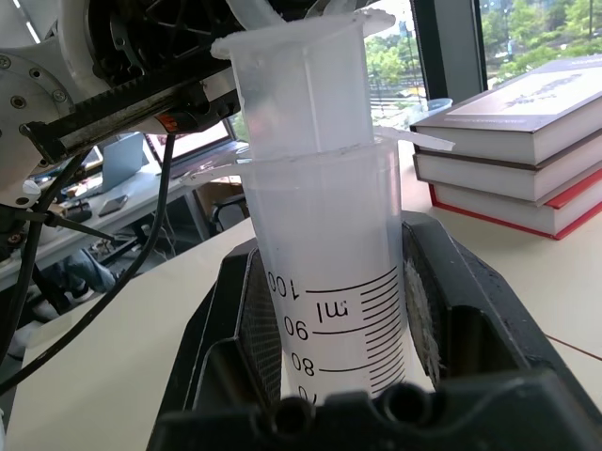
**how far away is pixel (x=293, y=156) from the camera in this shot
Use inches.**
2.9 inches or so.

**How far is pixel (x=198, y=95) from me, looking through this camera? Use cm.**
Close to 10.8 centimetres.

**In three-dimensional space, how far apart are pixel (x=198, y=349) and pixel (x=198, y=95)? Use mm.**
Best guess: 75 millimetres.

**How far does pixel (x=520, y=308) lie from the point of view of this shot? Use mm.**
63 millimetres, roughly.

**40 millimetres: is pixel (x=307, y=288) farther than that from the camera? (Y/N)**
Y

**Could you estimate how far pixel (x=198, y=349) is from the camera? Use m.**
Depth: 0.062 metres.

